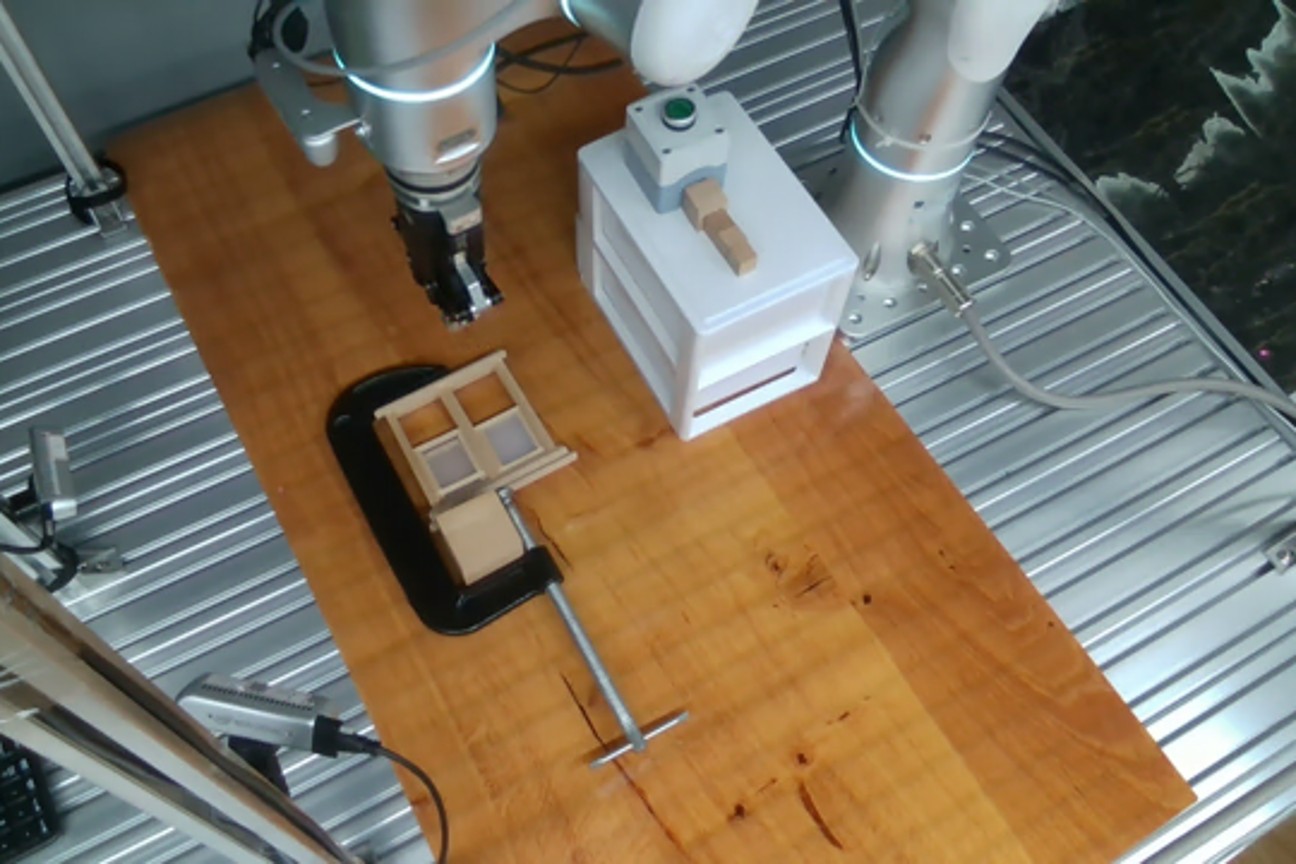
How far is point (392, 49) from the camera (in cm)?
64.5
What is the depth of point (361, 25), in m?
0.636
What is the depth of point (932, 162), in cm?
106.3
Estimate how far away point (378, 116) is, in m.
0.705
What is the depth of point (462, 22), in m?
0.648
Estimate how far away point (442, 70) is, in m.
0.669
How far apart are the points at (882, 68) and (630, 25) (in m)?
0.458
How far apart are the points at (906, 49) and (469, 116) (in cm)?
45.5
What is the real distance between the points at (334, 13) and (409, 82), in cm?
5.6
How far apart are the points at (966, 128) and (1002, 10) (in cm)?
15.1
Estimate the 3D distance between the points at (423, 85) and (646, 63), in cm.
13.8
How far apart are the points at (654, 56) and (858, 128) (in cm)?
50.4
